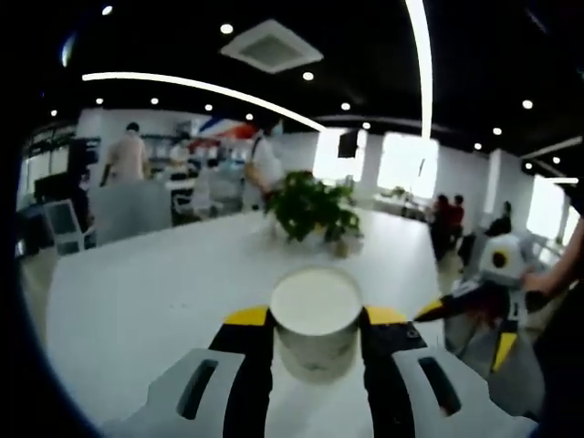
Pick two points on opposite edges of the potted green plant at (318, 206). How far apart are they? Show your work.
Actual size ≈ 32.9 cm
Edges: (267, 205), (349, 208)
Size in pixels = √((349 - 267)² + (208 - 205)²) = 82 px
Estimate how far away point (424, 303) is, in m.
0.497
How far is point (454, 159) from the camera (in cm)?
370.2
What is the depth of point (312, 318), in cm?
9.0
